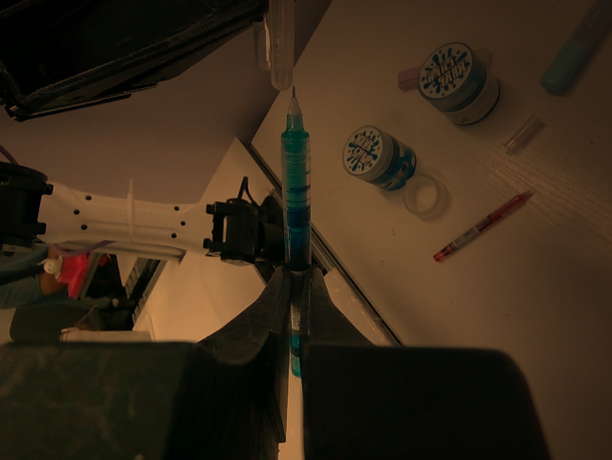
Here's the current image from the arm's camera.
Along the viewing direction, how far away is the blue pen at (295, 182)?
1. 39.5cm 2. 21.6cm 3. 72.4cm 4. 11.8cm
4. 11.8cm
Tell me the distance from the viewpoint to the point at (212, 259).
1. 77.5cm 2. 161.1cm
1. 77.5cm
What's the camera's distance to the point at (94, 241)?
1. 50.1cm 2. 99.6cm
1. 50.1cm
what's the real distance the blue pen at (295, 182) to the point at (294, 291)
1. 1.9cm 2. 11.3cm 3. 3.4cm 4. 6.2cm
3. 3.4cm
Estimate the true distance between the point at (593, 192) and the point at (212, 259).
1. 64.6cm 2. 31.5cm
1. 64.6cm
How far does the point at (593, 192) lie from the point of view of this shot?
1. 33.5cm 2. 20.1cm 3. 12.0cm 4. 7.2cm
1. 33.5cm
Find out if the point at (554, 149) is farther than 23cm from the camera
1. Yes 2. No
1. Yes
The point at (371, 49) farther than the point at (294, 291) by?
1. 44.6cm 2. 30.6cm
1. 44.6cm
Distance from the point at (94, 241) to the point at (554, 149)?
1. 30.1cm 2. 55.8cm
2. 55.8cm
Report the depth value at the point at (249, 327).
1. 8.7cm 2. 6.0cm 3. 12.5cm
1. 8.7cm
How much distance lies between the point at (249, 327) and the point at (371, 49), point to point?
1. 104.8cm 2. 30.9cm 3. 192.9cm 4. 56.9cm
4. 56.9cm
